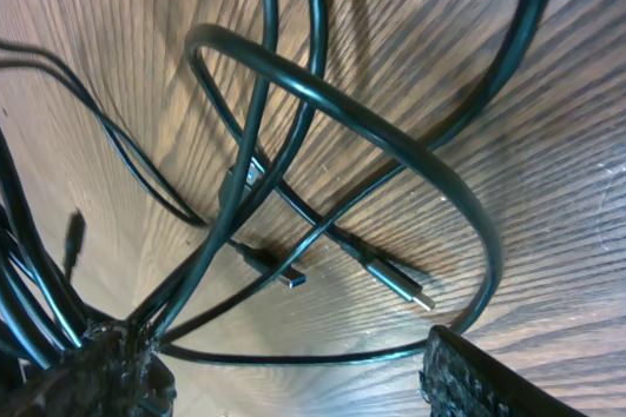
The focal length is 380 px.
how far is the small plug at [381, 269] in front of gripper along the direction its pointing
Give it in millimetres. 61 millimetres
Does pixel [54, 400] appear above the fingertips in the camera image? no
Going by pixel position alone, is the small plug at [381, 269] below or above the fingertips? above
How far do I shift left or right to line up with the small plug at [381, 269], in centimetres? 3.8 centimetres to the right
